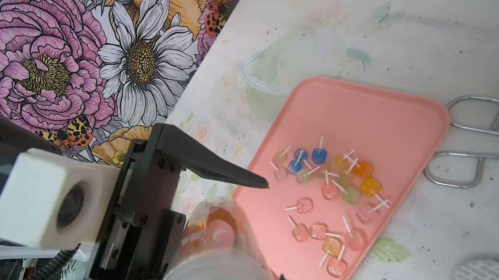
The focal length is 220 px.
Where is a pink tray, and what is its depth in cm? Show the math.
Position in the image: (351, 114)
Edge pixels: (266, 136), (391, 216)
Size in pixels = √((391 - 266)² + (216 - 136)²) = 148 px
Real size ≈ 22.7 cm
Depth = focal length × real size / size in pixels = 220 × 22.7 / 148 = 33.7 cm
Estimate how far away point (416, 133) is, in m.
0.285
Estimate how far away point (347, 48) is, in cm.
38.1
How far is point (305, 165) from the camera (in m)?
0.368
